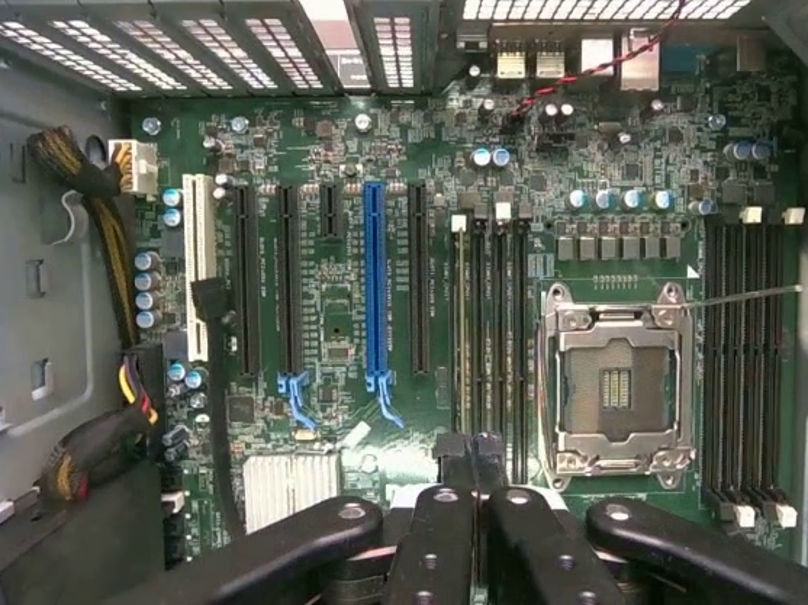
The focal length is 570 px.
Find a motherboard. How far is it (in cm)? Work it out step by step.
Pixel: (441, 264)
Endpoints: (137, 306), (789, 298)
Size in the image = sqrt((789 - 137)^2 + (306 - 298)^2) = 652 px
Physical size ≈ 31.4 cm
Distance = focal length * physical size / size in the image = 570 * 31.4 / 652 = 27.5 cm
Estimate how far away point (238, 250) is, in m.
0.27
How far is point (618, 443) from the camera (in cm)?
27.7
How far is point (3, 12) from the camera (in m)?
0.17
